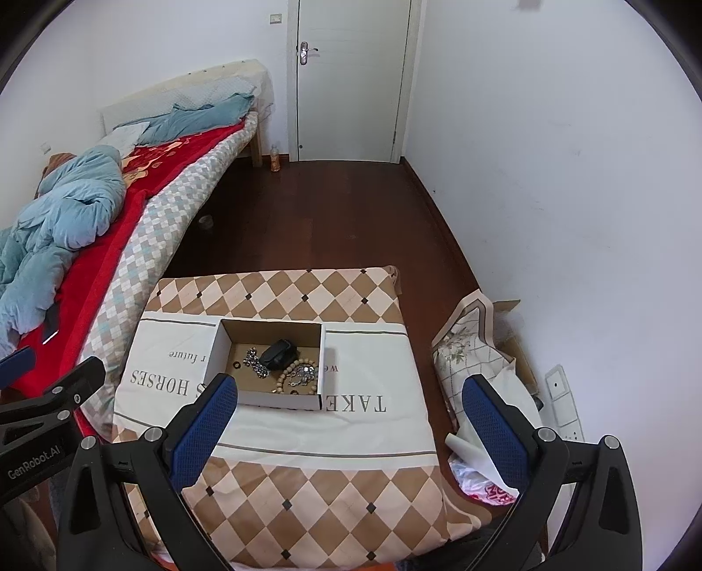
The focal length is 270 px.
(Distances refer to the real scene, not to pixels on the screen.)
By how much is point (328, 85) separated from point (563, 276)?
76.47 inches

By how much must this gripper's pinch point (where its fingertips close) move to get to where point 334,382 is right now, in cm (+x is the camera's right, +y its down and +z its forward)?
(-2.4, 10.1, 30.6)

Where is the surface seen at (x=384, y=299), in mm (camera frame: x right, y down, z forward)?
(73, 1, 556)

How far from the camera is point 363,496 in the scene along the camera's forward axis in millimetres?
316

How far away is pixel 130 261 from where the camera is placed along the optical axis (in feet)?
1.853

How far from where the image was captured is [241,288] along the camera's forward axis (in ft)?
1.807

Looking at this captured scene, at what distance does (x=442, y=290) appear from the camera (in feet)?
3.947

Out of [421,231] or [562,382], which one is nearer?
[562,382]

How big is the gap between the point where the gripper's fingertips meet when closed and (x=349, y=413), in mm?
307

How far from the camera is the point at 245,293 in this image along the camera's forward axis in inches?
21.35

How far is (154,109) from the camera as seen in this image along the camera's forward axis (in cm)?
130.7

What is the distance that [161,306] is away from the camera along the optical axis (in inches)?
19.84

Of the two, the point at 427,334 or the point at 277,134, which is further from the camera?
the point at 277,134

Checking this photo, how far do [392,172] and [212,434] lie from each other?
2.224 m

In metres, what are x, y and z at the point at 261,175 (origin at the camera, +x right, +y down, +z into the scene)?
(-0.673, -0.958, 1.869)

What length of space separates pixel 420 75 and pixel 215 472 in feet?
7.480

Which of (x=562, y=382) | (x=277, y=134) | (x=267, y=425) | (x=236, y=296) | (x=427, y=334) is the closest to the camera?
(x=267, y=425)

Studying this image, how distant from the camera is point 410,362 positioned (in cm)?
47.0

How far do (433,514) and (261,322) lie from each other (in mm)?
410

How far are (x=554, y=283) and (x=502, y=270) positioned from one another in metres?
0.289

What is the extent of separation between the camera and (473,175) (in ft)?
3.499

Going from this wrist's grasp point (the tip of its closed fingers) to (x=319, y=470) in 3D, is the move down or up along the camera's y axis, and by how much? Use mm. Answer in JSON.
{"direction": "down", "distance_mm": 215}

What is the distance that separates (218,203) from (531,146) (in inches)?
69.32

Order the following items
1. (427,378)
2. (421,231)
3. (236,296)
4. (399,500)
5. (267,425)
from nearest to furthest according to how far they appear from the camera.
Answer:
(399,500) → (267,425) → (236,296) → (427,378) → (421,231)

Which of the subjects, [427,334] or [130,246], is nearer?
[130,246]

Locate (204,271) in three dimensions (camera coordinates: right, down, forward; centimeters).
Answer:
(-70.2, -13.3, 118.7)

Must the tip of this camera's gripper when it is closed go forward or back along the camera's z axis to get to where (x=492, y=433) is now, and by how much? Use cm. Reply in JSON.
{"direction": "back", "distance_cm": 4.9}
